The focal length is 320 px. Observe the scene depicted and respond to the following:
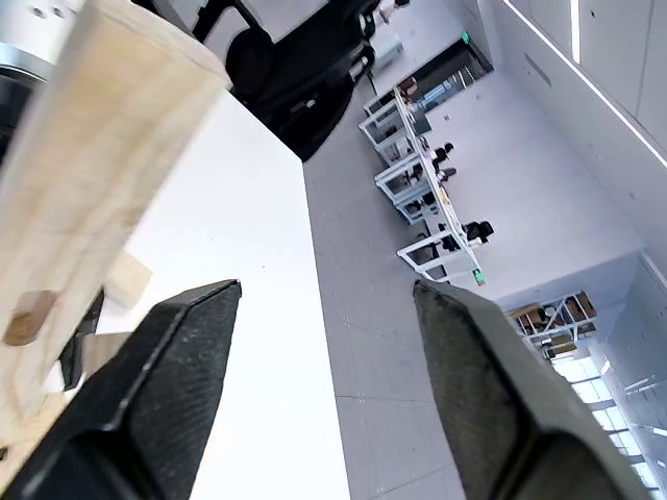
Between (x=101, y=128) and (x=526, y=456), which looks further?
(x=101, y=128)

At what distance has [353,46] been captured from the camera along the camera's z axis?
31.90 inches

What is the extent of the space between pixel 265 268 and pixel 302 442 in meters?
0.233

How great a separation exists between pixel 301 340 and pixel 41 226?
38.5 cm

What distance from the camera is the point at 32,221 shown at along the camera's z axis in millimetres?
92

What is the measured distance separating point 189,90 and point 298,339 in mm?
396

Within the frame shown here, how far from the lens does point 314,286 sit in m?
0.549

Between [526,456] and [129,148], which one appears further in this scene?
[129,148]

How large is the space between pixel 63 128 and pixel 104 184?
0.021 m

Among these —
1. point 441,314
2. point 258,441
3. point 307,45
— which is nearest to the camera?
point 441,314

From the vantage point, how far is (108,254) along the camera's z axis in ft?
0.400

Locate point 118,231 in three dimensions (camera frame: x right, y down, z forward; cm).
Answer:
(-7.8, -1.4, 11.7)

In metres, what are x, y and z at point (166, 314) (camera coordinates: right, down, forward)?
(-0.036, 0.010, 0.070)

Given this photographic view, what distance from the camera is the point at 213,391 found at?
0.083 meters

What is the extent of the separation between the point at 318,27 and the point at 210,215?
0.768 metres

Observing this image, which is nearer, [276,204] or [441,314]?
[441,314]

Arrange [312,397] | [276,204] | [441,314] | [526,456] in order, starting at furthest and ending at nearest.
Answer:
[276,204] → [312,397] → [441,314] → [526,456]

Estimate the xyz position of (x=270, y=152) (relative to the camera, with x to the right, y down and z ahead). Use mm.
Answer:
(-118, -235, 632)

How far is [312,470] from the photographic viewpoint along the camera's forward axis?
37.5 centimetres

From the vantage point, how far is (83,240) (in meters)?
0.109

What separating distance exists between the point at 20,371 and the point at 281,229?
1.394 ft

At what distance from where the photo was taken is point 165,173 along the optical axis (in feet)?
0.365

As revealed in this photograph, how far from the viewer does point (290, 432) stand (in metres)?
0.373
